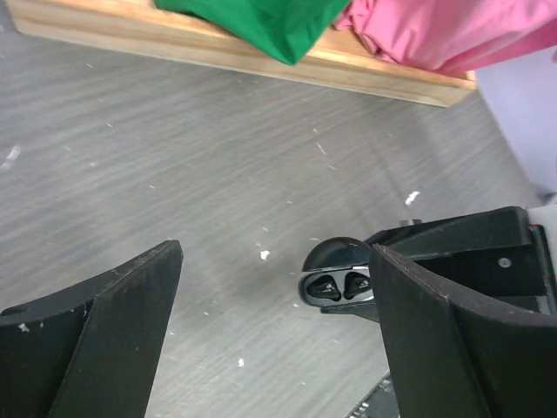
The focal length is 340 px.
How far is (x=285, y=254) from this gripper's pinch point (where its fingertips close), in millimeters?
220

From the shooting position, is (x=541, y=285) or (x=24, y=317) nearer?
(x=24, y=317)

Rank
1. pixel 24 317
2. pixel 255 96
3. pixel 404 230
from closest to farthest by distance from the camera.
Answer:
pixel 24 317 → pixel 404 230 → pixel 255 96

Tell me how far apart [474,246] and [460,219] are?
1.7cm

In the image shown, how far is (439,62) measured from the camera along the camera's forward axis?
453 mm

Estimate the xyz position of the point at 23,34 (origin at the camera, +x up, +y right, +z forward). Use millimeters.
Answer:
(160, -233, 307)

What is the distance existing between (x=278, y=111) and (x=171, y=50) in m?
0.13

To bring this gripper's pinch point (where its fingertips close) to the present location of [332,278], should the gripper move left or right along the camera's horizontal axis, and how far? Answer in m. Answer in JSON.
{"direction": "right", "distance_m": 0.033}

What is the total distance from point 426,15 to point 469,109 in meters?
0.20

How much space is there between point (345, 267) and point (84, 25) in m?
0.31

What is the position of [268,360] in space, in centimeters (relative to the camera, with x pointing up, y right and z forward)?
(-14.7, -1.0, 33.2)

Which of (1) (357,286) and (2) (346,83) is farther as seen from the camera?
(2) (346,83)

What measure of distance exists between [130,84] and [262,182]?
0.546 feet

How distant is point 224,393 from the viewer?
309 millimetres

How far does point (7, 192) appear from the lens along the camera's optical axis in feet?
0.90

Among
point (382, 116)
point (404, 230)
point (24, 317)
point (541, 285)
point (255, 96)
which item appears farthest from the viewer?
point (382, 116)

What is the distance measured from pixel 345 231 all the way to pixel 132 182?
0.24m

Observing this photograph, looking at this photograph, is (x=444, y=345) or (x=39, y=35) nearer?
(x=444, y=345)

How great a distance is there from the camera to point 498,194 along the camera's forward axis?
550 mm

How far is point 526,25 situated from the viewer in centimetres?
36.9

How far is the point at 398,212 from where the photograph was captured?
0.45m

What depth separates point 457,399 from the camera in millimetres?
79

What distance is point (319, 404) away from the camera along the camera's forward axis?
1.128ft

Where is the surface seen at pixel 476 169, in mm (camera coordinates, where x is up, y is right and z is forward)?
(66, 317, 542)

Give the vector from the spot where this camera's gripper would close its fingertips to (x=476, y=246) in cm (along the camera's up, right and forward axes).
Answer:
(-0.4, 11.7, 4.6)

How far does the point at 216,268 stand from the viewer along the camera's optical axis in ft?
1.09

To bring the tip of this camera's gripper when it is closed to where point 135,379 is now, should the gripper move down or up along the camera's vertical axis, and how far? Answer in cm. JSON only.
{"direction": "down", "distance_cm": 3.5}
